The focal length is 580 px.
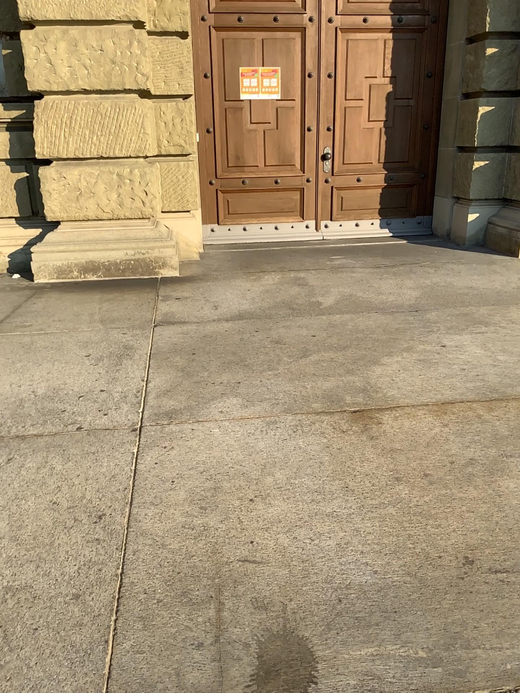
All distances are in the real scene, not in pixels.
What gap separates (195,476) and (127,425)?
1.71ft

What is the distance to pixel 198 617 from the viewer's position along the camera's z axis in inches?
58.2

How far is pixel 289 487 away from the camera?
6.63 feet

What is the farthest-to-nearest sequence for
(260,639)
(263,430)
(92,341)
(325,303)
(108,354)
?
(325,303)
(92,341)
(108,354)
(263,430)
(260,639)

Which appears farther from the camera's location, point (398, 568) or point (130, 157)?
point (130, 157)

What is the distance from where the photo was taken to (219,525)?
1830 millimetres

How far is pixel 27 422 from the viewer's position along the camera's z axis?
8.24 feet

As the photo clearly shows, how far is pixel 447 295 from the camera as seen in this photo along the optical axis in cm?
426

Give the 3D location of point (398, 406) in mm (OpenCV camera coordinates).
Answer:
(631, 304, 2605)

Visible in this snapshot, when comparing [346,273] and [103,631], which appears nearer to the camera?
[103,631]

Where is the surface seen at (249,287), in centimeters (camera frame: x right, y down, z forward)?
(-8, -41, 458)

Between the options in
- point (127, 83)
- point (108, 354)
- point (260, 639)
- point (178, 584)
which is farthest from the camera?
point (127, 83)

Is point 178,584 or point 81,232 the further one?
point 81,232

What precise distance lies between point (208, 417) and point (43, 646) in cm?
123

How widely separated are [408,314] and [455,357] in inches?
30.2

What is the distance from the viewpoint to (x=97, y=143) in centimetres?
477

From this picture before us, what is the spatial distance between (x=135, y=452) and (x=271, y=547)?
0.77 metres

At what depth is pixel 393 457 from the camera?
7.17ft

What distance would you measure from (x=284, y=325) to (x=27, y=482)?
1.99 metres

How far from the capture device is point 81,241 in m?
4.84

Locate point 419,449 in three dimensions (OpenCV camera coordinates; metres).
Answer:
(0.63, 0.43, 2.24)

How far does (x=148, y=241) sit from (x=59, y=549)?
3.52 meters

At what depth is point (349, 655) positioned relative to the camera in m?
1.37
